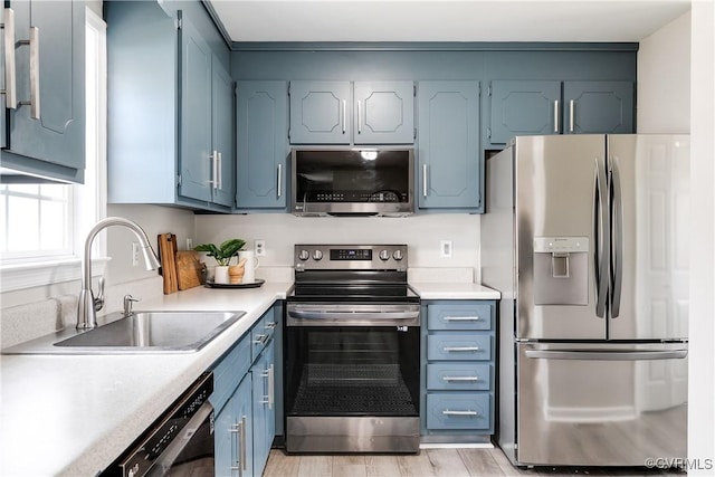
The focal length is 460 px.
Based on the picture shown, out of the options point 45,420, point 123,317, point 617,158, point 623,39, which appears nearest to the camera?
point 45,420

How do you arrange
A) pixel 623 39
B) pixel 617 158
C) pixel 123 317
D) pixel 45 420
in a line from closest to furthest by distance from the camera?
1. pixel 45 420
2. pixel 123 317
3. pixel 617 158
4. pixel 623 39

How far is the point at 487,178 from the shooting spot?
2.84 m

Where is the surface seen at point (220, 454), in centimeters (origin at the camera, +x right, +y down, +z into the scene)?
(-41, 65, 141)

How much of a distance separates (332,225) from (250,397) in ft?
4.75

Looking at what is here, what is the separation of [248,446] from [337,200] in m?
1.43

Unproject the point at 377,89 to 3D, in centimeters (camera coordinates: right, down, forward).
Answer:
(12, -90, 282)

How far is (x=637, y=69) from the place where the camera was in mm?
2834

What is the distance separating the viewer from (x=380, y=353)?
2441 mm

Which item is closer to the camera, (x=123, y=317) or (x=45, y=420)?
(x=45, y=420)

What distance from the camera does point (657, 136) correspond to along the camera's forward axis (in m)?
2.23

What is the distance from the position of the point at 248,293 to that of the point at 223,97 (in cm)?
110

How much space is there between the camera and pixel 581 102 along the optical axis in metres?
2.83

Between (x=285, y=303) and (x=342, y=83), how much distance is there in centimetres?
137

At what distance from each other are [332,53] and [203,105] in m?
0.98

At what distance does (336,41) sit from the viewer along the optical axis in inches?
110

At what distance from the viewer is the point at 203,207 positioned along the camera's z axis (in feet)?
7.57

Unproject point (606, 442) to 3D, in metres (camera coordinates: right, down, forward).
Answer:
(1.21, 1.00, 2.27)

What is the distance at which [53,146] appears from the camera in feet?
3.47

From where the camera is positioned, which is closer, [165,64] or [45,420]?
[45,420]

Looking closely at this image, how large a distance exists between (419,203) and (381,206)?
0.26 m

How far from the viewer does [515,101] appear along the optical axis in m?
2.82

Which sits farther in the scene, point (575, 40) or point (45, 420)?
point (575, 40)
